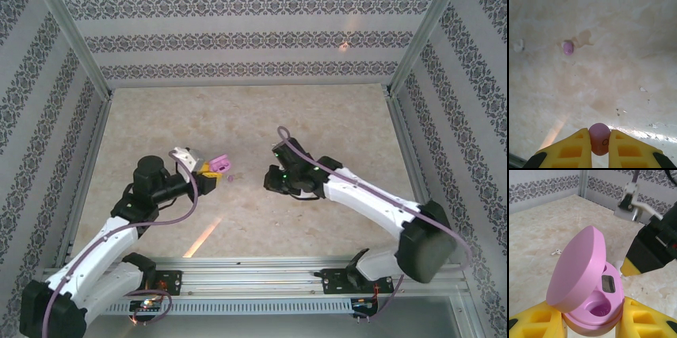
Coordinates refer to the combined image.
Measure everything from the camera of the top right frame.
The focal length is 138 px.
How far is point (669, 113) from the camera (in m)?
0.184
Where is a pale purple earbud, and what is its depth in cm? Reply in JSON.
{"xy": [599, 138], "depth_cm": 8.2}
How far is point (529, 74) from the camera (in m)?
0.307
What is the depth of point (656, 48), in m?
0.183
